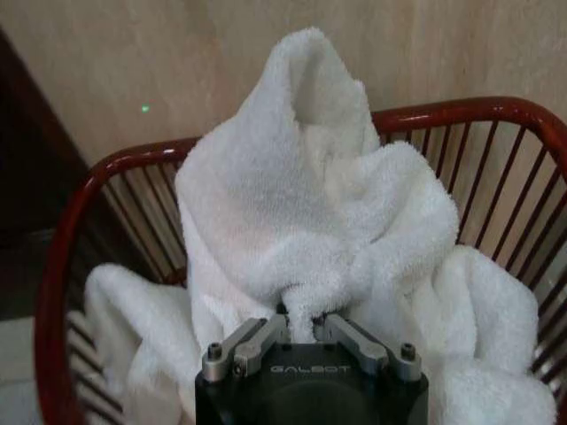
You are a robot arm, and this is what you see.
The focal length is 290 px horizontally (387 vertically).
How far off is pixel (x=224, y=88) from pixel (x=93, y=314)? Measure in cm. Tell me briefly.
About 18.2 cm.
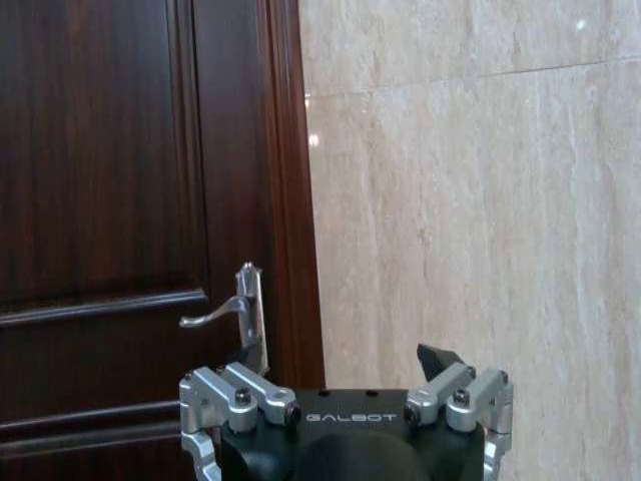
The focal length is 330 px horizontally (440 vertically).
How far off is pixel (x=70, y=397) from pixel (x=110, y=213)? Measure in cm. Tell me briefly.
About 25.2 cm.
